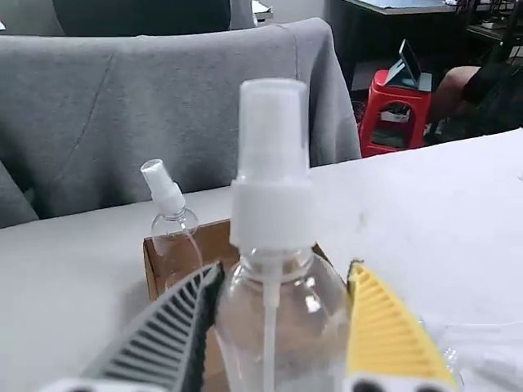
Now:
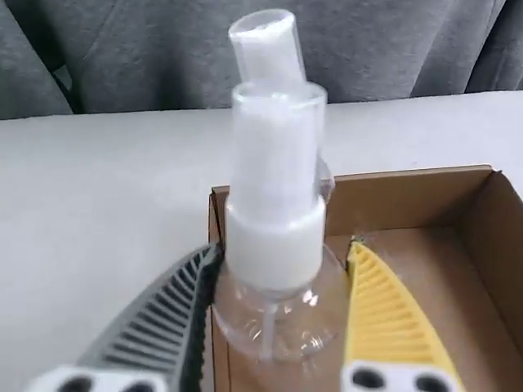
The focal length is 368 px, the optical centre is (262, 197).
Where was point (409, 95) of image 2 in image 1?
hidden
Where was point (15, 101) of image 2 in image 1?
[0, 217]
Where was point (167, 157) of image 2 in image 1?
[114, 237]
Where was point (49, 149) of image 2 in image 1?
[31, 245]
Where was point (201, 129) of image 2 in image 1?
[135, 217]
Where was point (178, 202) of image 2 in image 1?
[124, 263]
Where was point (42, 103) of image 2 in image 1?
[20, 216]
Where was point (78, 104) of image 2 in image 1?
[44, 212]
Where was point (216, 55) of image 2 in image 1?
[139, 171]
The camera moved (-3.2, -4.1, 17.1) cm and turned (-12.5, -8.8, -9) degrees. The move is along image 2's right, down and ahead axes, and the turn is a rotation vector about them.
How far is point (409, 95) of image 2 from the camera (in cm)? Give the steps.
Match in image 1: hidden, so can't triangulate
Estimated depth: about 32.3 cm
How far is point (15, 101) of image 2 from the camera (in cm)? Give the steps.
Match in image 1: (0, 217)
Lens distortion: small
Corrected for the turn = (0, 217) rotated by (12.5, 8.8, 9) degrees = (79, 104)
Parallax in x = 79 - 15 = 64 px
Pixels from centre = 79 - 262 = -183 px
Depth = (focal length * move right - pixels from centre * move ahead) / parallax = (368 * (-3.2) - (-183) * 17.1) / 64 = (-1177.6 - (-3129.3)) / 64 = 1951.7 / 64 = 30.5 cm
